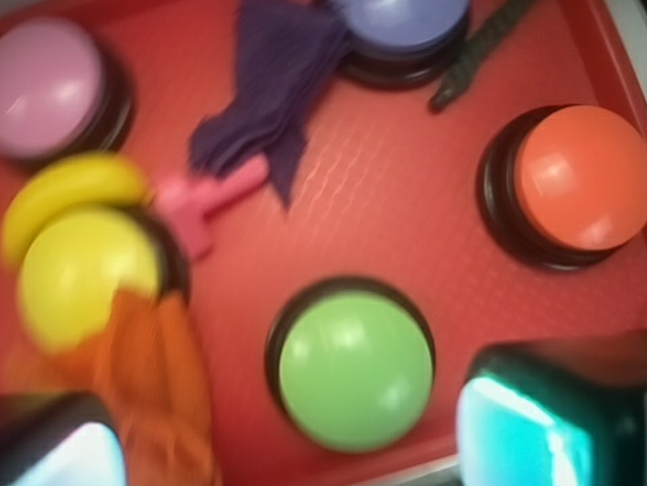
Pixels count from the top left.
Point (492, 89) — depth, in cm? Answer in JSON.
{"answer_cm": 25.6}
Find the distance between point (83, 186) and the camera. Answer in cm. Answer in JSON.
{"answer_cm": 22.2}
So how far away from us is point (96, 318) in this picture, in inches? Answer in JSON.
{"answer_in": 7.9}
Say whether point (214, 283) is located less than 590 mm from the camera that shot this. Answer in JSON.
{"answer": true}
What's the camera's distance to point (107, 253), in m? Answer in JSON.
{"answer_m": 0.206}
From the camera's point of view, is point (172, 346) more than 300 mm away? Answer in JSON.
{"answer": false}
